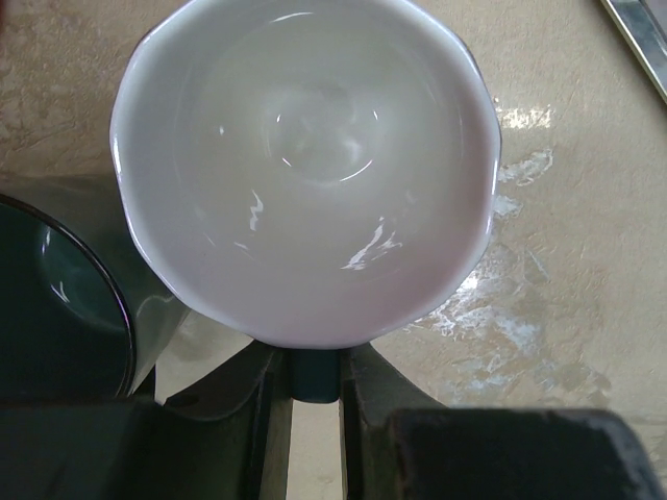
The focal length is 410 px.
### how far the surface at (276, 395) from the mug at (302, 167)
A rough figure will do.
60 mm

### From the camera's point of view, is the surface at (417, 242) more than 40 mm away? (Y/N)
Y

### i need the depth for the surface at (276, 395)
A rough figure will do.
85 mm

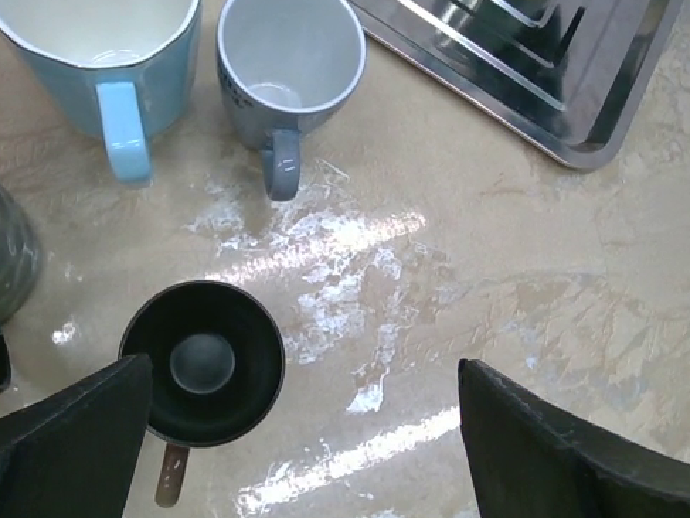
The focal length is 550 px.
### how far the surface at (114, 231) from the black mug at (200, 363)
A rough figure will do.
87 mm

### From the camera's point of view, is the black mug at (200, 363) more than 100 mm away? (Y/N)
Y

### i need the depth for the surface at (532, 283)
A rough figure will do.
363 mm

